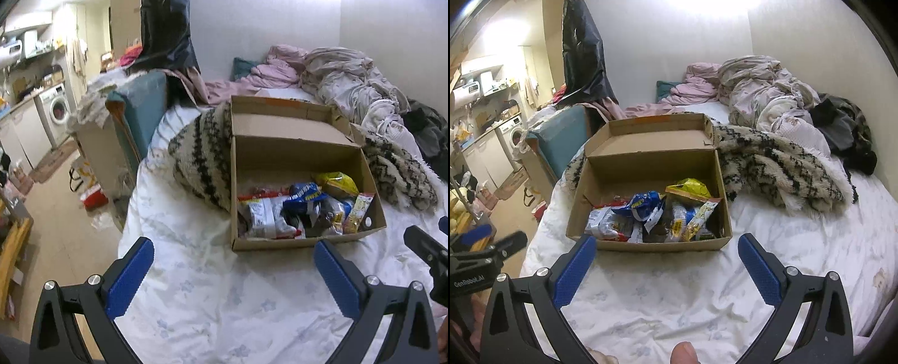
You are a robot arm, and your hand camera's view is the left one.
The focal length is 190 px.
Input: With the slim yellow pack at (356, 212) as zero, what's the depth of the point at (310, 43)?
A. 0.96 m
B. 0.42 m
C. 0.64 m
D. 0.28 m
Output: A
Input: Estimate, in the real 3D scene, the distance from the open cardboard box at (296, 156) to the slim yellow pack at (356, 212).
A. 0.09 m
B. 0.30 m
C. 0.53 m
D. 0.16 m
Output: D
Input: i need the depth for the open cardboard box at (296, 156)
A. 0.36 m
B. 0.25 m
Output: A
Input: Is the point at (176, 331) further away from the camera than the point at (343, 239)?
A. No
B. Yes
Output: A
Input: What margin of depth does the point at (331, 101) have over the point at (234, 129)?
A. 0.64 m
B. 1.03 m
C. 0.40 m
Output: C
